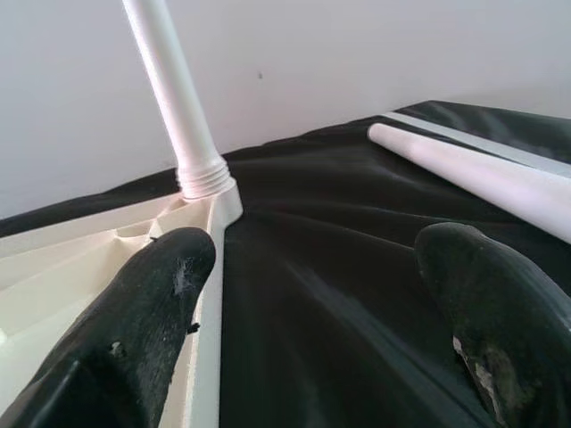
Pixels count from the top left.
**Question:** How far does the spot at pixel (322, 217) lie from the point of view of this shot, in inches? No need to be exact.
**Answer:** 13 in

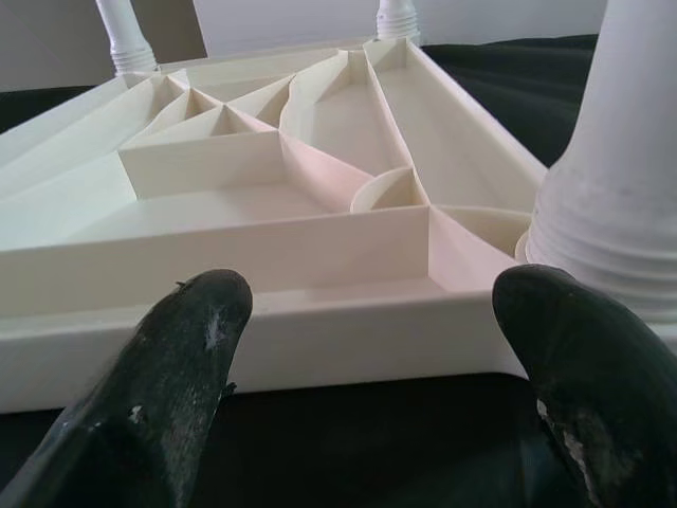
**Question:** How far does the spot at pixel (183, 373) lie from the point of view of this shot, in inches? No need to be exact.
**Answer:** 3 in

